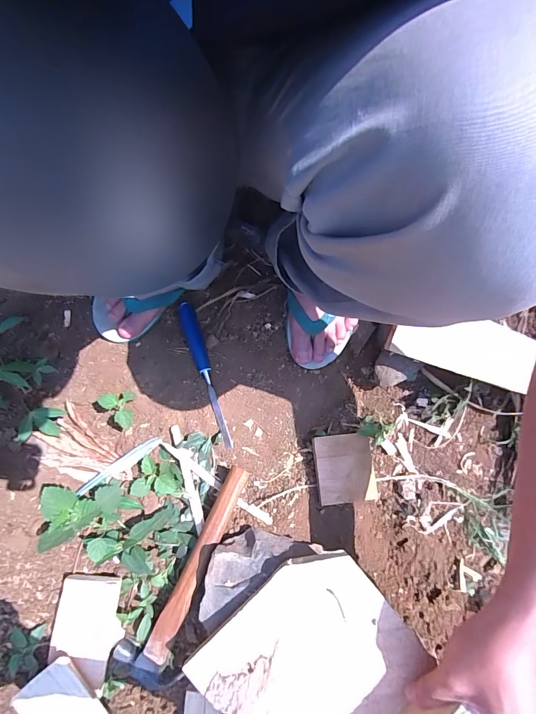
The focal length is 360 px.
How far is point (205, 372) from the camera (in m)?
0.540
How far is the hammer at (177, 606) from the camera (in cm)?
46.6
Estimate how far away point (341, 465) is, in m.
0.511
